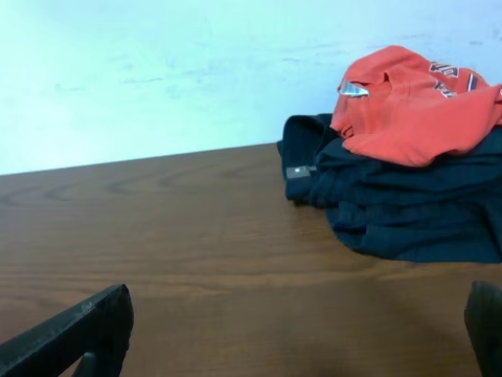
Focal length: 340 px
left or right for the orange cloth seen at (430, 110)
In the photo, the orange cloth seen at (430, 110) is found to the right of the gripper.
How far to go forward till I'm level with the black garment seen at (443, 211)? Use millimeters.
Only counting the approach direction, the black garment seen at (443, 211) is forward of the fingertip plane by 239 millimeters.
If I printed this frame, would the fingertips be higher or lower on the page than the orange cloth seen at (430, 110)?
The fingertips are lower in the frame.
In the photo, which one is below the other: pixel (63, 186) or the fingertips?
The fingertips appear below pixel (63, 186) in the photo.
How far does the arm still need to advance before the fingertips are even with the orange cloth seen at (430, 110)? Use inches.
Projected onto the approach axis, the distance from the fingertips to the orange cloth seen at (430, 110) comes to 10.3 inches.
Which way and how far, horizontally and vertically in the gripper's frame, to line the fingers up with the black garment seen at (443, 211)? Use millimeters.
To line the gripper up with the black garment seen at (443, 211) in its own frame, it should move 152 millimeters right and 98 millimeters down.
